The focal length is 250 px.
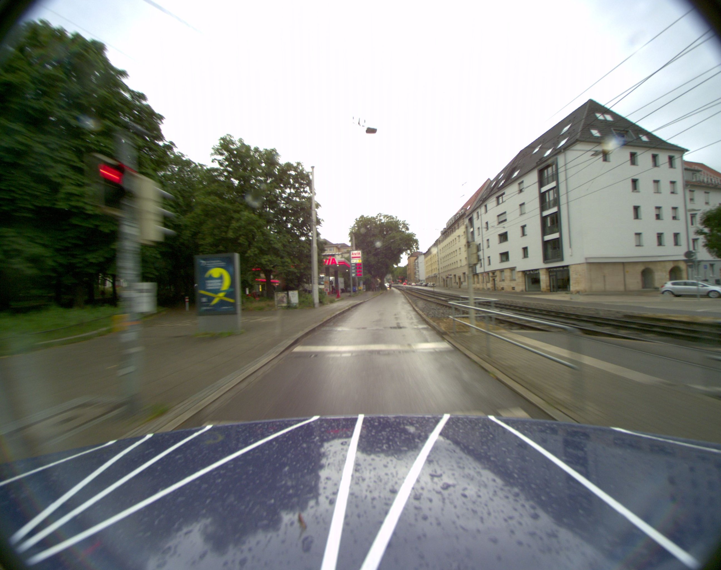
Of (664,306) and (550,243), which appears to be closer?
(664,306)

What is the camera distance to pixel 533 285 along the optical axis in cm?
3708

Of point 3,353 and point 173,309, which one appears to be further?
point 173,309

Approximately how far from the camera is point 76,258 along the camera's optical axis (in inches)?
571

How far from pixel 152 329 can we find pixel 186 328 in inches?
53.2

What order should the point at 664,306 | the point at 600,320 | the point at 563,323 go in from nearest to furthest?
the point at 563,323
the point at 600,320
the point at 664,306

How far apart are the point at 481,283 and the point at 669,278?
23433 mm

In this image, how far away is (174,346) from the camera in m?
7.18

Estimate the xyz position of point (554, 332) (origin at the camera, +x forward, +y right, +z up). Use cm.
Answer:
(884, 672, -154)

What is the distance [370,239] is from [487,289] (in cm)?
2975

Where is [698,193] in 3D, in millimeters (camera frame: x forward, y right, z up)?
(31357, 41631, 11613)

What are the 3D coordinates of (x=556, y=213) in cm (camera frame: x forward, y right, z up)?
(3015, 2321, 878)

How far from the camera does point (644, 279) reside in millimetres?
29494

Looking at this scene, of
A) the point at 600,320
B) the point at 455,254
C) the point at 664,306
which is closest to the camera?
the point at 600,320

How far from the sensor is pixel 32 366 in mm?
5737

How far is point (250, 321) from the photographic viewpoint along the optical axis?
11.8 meters

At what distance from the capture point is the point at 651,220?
95.2 ft

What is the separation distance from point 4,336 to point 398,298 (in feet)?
91.1

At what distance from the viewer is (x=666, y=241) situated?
2948cm

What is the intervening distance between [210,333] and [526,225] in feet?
130

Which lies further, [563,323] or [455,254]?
[455,254]

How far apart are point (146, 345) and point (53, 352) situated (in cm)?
217

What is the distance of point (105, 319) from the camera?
10.2 m
